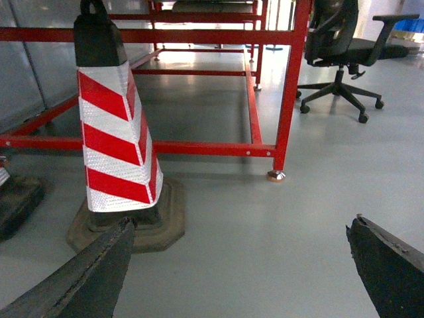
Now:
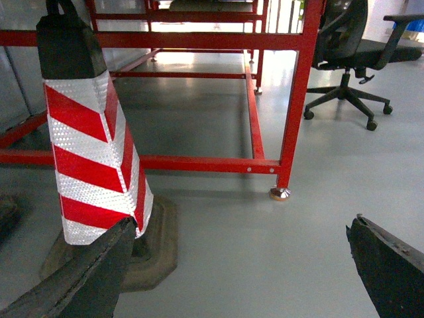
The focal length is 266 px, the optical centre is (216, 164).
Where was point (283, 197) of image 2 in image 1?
[279, 178]
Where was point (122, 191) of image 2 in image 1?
[139, 164]
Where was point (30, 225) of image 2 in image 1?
[53, 201]
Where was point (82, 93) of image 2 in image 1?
[109, 79]
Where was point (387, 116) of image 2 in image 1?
[378, 110]
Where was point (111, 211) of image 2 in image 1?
[129, 182]
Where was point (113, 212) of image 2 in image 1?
[131, 182]
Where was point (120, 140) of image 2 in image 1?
[138, 120]
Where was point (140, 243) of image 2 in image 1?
[153, 211]
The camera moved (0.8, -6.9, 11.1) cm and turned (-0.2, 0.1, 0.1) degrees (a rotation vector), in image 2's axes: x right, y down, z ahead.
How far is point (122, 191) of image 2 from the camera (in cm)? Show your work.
Match in image 1: (139, 164)
Lens distortion: small
With the camera's turn undone = (139, 164) rotated by (0.2, -0.1, -0.1) degrees = (138, 163)
Parallax in y = 163 - 191 = -28 px
Pixels from centre = 163 - 164 = -1 px
Depth = (focal length * move down - pixels from centre * move ahead) / parallax = (266 * (-6.9) - (-1) * 11.1) / (-28) = (-1835.4 - (-11.1)) / (-28) = -1824.3 / (-28) = 65.2 cm
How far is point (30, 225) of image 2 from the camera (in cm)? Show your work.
Match in image 1: (53, 201)
Lens distortion: small
With the camera's turn undone = (53, 201) rotated by (0.2, -0.1, -0.1) degrees = (53, 200)
Parallax in y = 200 - 225 = -25 px
Pixels from centre = 200 - 164 = 36 px
Depth = (focal length * move down - pixels from centre * move ahead) / parallax = (266 * (-6.9) - 36 * 11.1) / (-25) = (-1835.4 - 399.6) / (-25) = -2235 / (-25) = 89.4 cm
